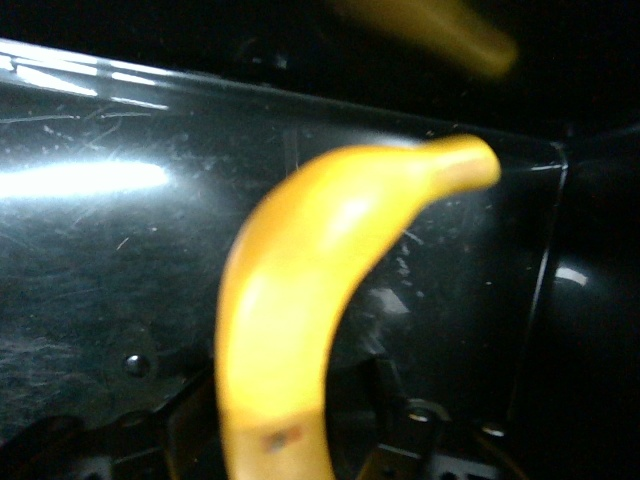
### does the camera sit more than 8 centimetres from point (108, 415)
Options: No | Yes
Yes

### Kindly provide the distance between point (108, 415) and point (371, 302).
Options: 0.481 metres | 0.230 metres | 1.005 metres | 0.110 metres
0.110 metres

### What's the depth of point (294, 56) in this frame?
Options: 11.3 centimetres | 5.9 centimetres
11.3 centimetres

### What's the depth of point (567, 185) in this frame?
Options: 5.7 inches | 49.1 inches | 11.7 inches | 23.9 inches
5.7 inches

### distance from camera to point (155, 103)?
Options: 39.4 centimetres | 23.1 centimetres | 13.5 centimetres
13.5 centimetres

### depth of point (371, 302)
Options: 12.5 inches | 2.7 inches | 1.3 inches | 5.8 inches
5.8 inches

